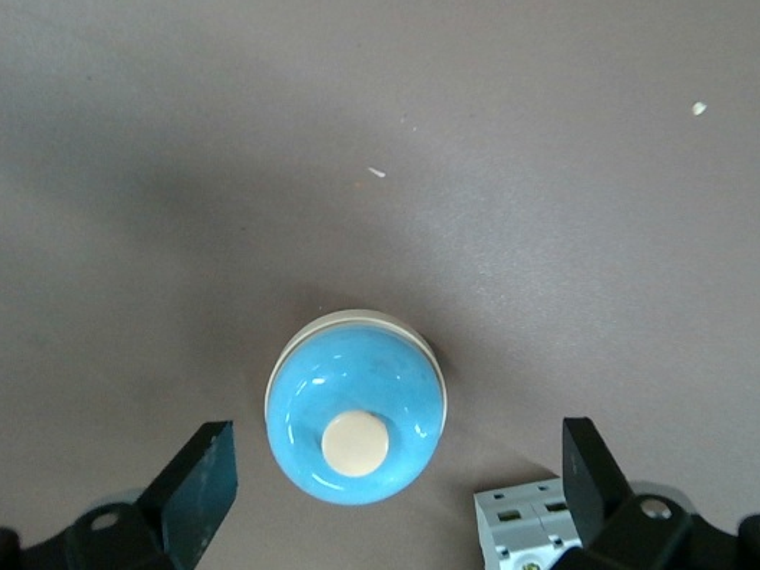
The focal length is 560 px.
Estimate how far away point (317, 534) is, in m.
0.204
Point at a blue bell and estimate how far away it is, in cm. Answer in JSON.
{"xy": [356, 405], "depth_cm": 16.8}
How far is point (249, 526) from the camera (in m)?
0.201
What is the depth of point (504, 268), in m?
0.209
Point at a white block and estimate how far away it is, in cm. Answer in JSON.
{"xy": [526, 520], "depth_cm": 18.7}
